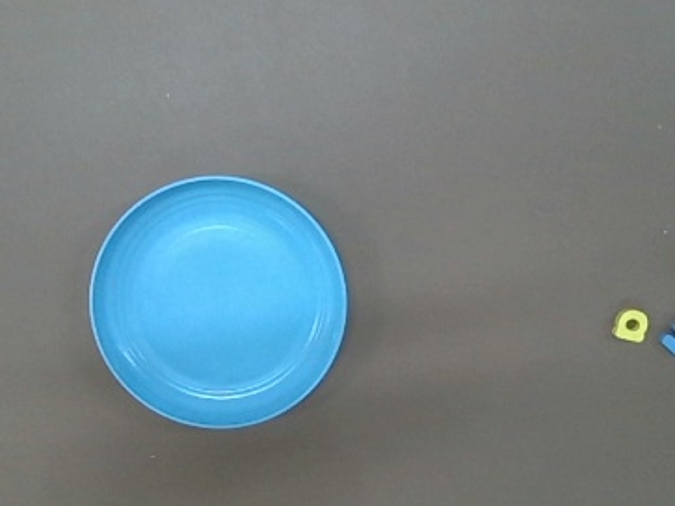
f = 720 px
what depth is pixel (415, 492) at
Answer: Approximately 60.8 centimeters
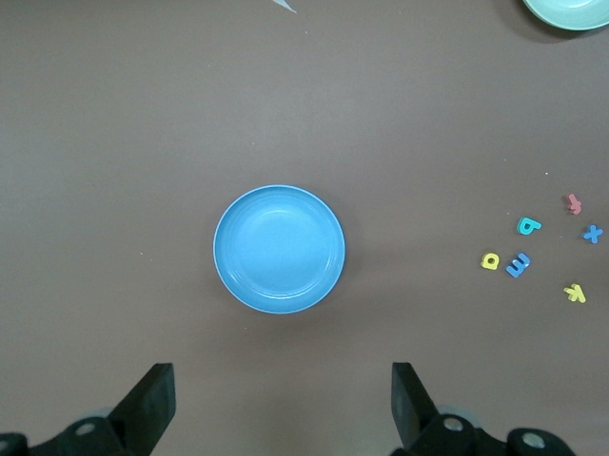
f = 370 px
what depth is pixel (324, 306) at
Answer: Approximately 59.3 centimeters
